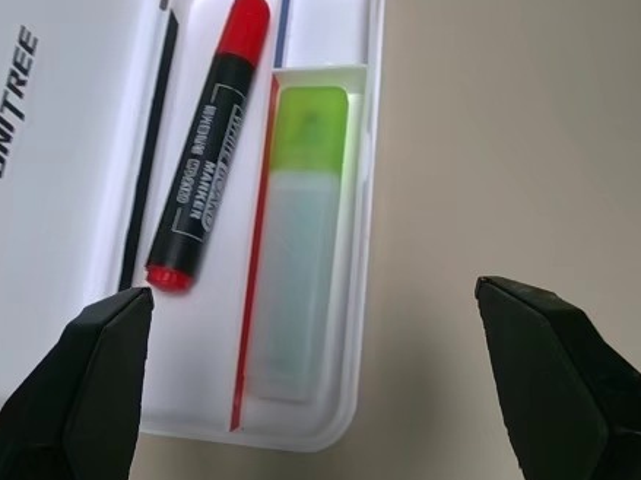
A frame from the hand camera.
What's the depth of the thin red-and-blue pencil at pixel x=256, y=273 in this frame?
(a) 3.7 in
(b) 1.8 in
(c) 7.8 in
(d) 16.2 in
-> (c)
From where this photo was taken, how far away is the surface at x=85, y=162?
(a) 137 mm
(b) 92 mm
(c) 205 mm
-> (c)
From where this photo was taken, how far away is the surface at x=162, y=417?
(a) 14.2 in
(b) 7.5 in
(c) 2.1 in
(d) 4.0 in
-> (b)
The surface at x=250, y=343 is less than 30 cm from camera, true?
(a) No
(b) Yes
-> (b)
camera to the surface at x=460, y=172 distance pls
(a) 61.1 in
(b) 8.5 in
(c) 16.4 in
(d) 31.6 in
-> (b)
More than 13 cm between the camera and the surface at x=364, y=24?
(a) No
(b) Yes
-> (b)
